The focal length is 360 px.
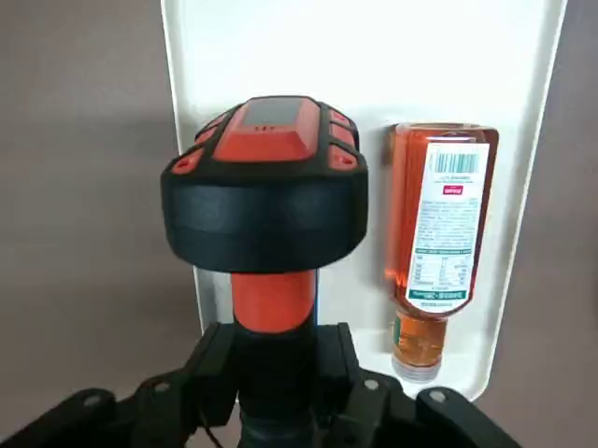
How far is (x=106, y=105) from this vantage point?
27.3cm

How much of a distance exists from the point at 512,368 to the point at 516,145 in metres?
0.210

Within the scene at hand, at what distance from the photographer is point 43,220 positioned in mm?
309

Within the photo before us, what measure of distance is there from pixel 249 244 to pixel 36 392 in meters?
0.427

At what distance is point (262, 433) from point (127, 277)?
0.247m

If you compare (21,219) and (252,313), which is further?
(21,219)

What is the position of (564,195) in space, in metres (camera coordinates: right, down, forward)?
(0.206, -0.025, 0.280)

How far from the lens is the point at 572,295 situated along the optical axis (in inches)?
12.16

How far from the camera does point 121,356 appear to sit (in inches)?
13.91

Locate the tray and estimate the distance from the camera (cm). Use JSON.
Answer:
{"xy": [374, 56], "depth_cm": 25.3}

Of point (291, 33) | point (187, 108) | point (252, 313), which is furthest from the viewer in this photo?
point (187, 108)

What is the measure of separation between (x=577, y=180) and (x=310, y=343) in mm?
272

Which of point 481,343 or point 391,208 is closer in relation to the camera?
point 391,208

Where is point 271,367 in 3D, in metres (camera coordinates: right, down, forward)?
(-0.010, 0.044, 0.113)

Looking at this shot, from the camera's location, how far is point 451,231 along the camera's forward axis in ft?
0.758

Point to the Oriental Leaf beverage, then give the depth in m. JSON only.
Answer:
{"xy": [439, 243], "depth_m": 0.234}

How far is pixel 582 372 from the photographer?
33.6cm

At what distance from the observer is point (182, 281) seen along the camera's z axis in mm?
322

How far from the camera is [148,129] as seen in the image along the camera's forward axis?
27.8 centimetres
